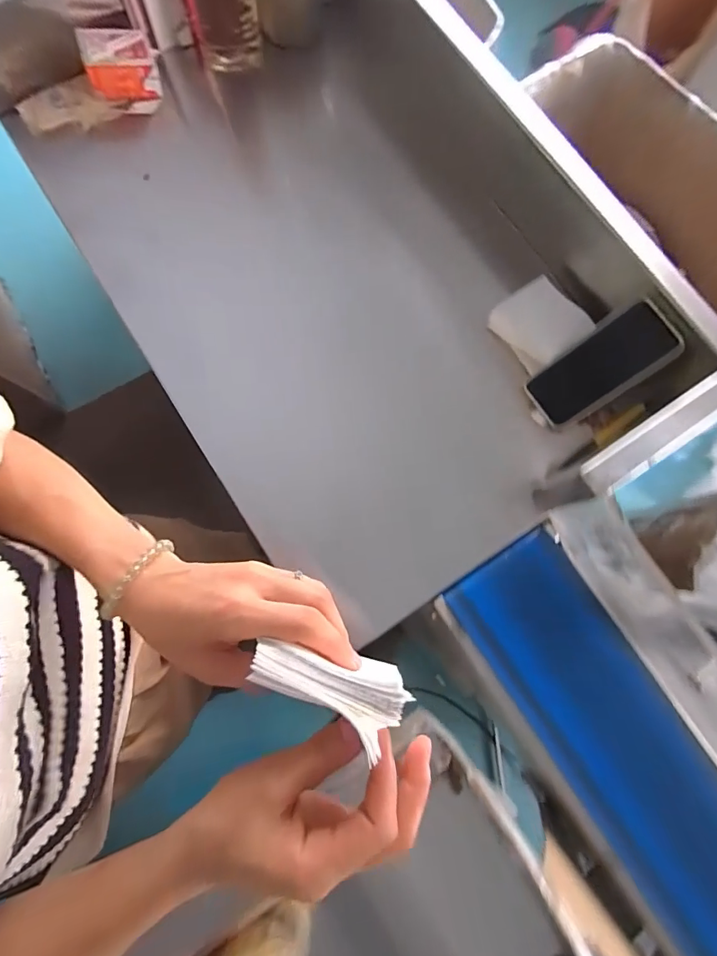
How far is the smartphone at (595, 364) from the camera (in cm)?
50.2
